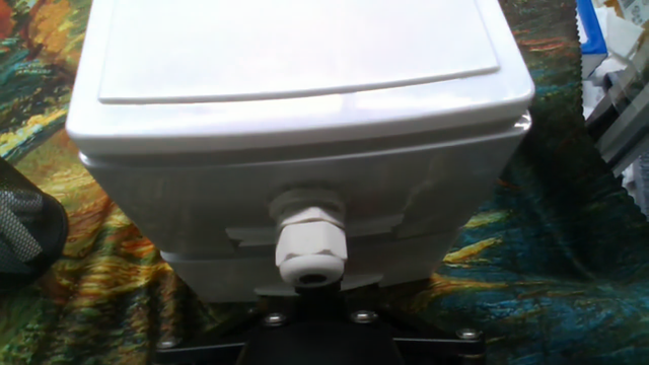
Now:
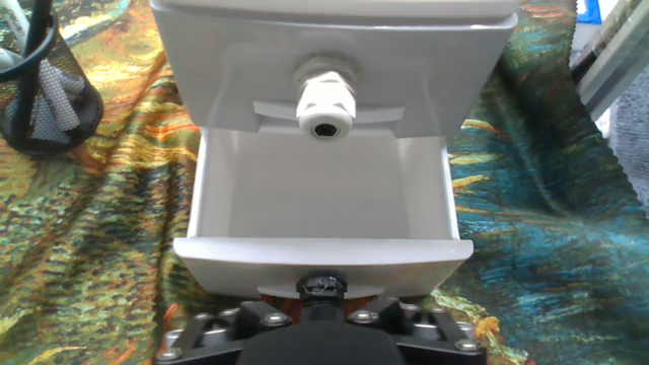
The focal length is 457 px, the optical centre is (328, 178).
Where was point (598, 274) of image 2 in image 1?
[643, 355]
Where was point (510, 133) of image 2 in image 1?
[519, 186]
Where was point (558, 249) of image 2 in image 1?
[593, 330]
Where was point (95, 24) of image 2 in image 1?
[50, 123]
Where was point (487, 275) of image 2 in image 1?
[517, 363]
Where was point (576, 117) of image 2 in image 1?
[596, 173]
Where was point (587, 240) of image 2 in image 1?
[624, 314]
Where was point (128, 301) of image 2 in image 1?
out of view
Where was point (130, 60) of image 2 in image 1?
hidden
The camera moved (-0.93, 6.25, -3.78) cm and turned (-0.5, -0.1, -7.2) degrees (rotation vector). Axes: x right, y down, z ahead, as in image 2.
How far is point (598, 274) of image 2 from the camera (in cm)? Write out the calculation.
Same point in image 1: (643, 355)
Lens distortion: small
Corrected for the turn = (643, 355) rotated by (0.5, 0.1, 7.2) degrees = (619, 389)
Shift in y = 389 - 274 = 115 px
Pixels from centre = 389 - 178 = 211 px
Depth = (focal length * move down - pixels from centre * move ahead) / shift = (457 * 6.25 - 211 * (-3.78)) / 115 = (2856.25 - (-797.58)) / 115 = 3653.83 / 115 = 31.8 cm
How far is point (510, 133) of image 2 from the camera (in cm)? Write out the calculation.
Same point in image 1: (519, 186)
Lens distortion: small
Corrected for the turn = (519, 186) rotated by (0.5, 0.1, 7.2) degrees = (518, 206)
Shift in y = 206 - 133 = 73 px
Pixels from centre = 206 - 178 = 28 px
Depth = (focal length * move down - pixels from centre * move ahead) / shift = (457 * 6.25 - 28 * (-3.78)) / 73 = (2856.25 - (-105.84)) / 73 = 2962.09 / 73 = 40.6 cm
